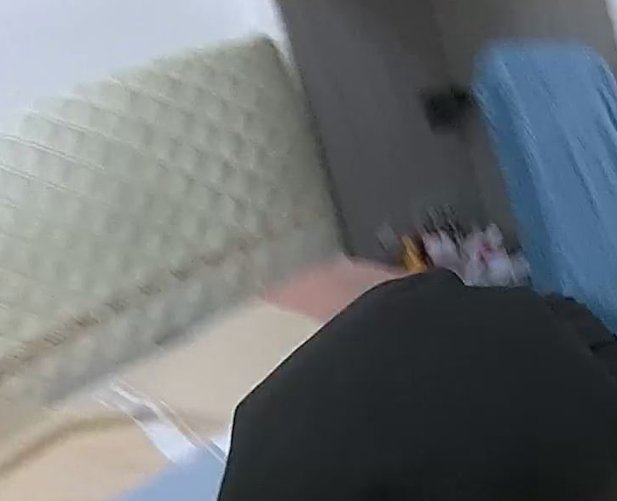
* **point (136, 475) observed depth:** 48.6 centimeters
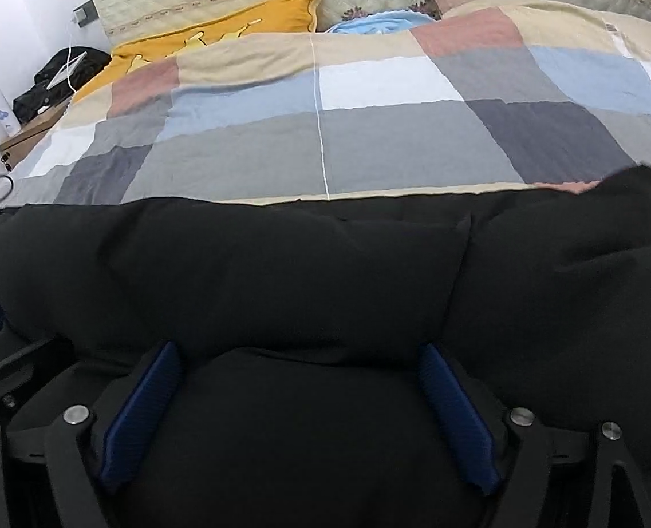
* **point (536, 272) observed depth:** 10.3 centimeters
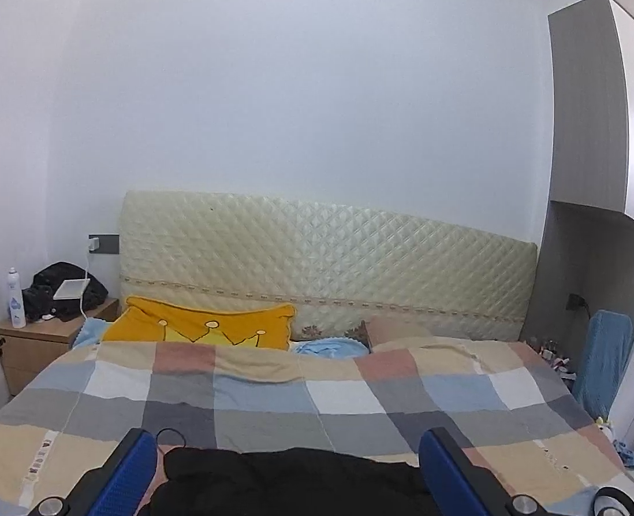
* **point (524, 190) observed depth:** 147.7 centimeters
